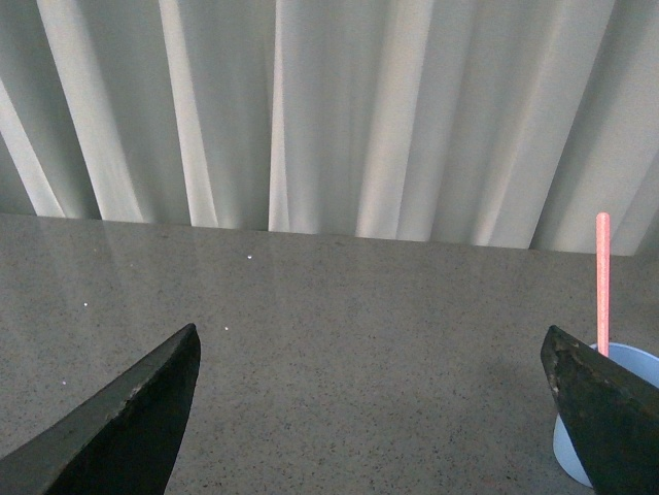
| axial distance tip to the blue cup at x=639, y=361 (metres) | 0.17 |
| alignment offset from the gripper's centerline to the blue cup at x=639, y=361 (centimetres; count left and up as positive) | [-25, -17] |
